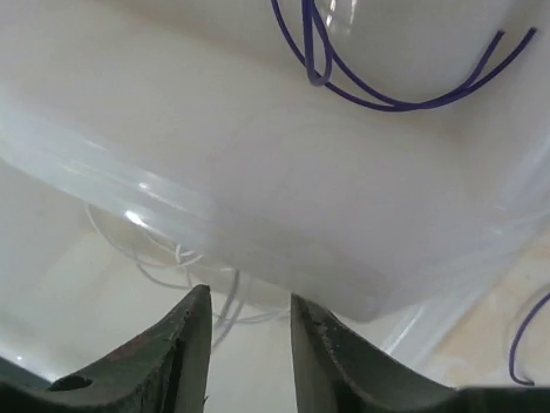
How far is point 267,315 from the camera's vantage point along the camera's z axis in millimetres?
228

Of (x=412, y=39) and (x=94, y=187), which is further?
(x=412, y=39)

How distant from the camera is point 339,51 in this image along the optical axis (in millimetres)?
151

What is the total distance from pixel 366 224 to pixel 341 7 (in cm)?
7.4

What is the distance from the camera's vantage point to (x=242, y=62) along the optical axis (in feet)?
0.53

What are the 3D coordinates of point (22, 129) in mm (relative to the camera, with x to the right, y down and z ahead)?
(-61, -19, 110)

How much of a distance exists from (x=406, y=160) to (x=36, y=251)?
0.16 meters

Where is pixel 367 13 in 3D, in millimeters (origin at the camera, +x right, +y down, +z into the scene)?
(28, -58, 143)

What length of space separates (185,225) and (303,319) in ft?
0.12

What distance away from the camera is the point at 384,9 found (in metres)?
0.14

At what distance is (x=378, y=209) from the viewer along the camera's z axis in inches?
4.54

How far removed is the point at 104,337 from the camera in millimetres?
199

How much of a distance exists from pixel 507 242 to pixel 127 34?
0.14 metres

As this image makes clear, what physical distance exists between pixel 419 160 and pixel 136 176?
8.3 centimetres

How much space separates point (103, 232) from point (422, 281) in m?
0.17

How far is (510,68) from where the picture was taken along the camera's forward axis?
137 millimetres

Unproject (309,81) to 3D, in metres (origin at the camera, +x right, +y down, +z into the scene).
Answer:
(0.011, -0.042, 0.158)

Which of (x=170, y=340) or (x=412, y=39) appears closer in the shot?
(x=170, y=340)

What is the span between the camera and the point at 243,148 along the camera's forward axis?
12.1 cm

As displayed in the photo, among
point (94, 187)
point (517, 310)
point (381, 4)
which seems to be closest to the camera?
point (94, 187)

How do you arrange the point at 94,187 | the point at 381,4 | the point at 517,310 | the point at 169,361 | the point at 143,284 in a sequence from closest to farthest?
the point at 169,361 → the point at 94,187 → the point at 381,4 → the point at 517,310 → the point at 143,284

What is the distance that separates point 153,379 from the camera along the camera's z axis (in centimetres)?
7.3
